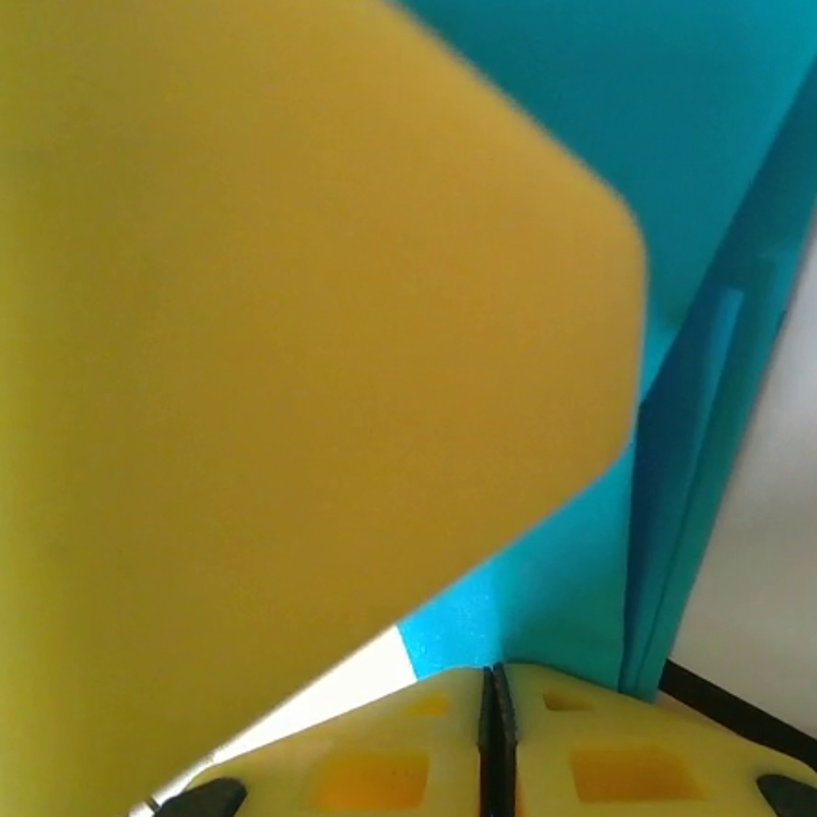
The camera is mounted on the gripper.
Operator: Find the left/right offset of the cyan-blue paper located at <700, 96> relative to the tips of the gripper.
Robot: 0.7 in to the right or so.
